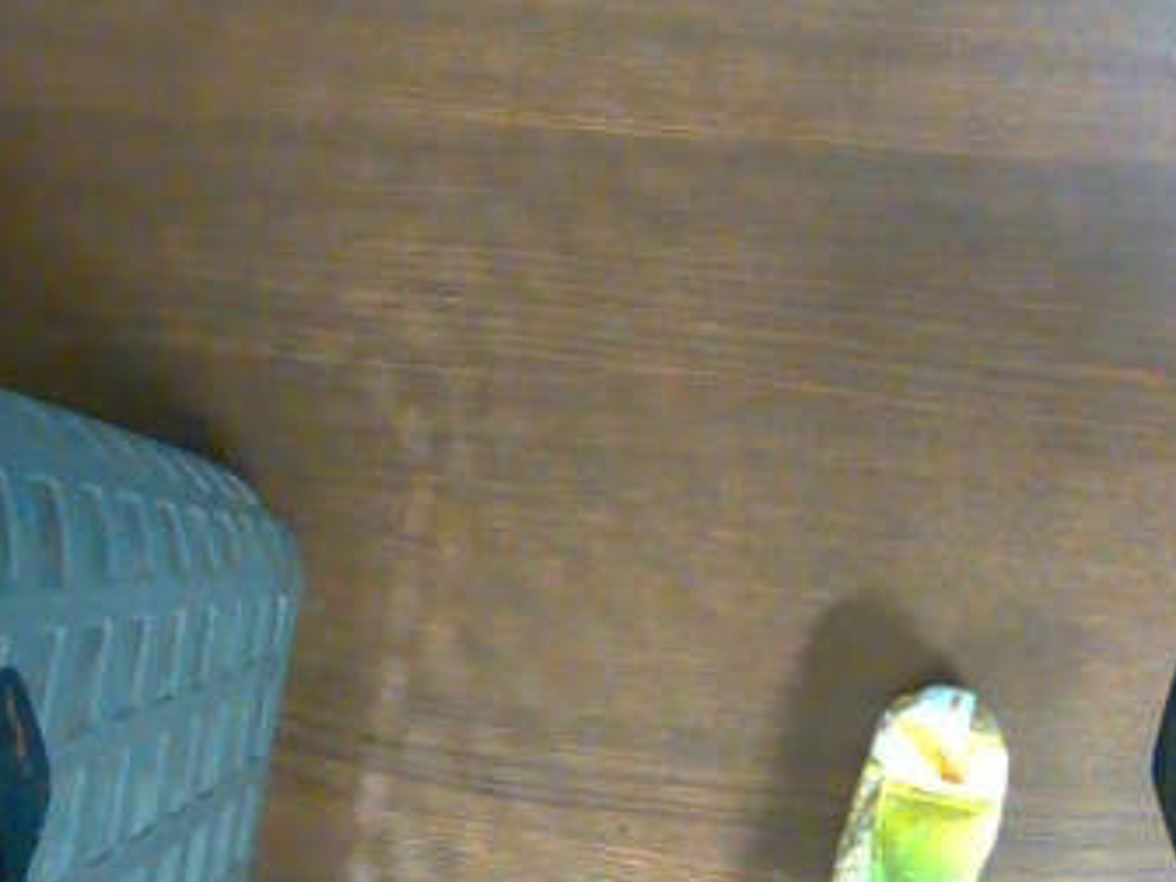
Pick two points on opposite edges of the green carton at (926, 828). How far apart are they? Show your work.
True size ~ 4.9 cm
Opposite edges: (851, 808), (993, 846)
Apparent size = sqrt((993 - 851)**2 + (846 - 808)**2) = 147 px
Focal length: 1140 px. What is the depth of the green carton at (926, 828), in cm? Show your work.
Depth = focal length * true size / apparent size = 1140 * 4.9 / 147 = 38.0 cm
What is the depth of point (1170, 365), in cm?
43.5
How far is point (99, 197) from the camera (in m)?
0.519
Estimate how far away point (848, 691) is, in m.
0.431
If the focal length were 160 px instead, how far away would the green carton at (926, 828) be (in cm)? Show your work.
Depth = focal length * true size / apparent size = 160 * 4.9 / 147 = 5.3 cm
